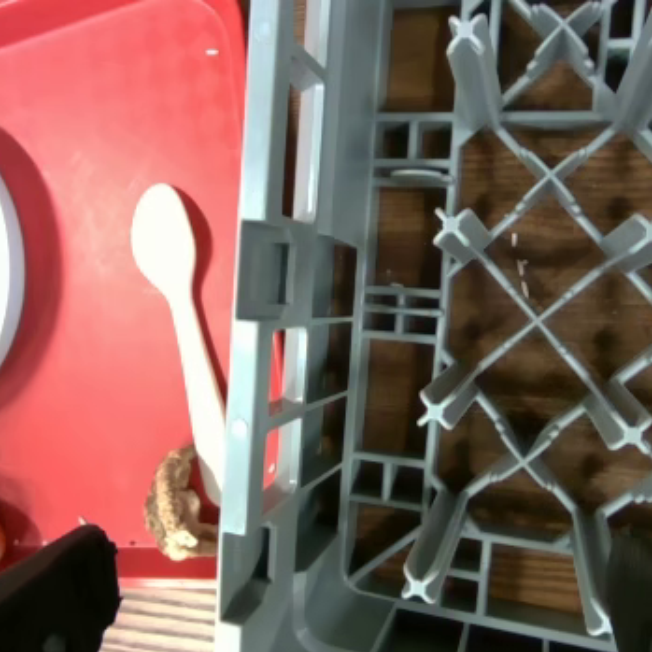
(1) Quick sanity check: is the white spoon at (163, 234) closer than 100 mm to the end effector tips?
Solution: no
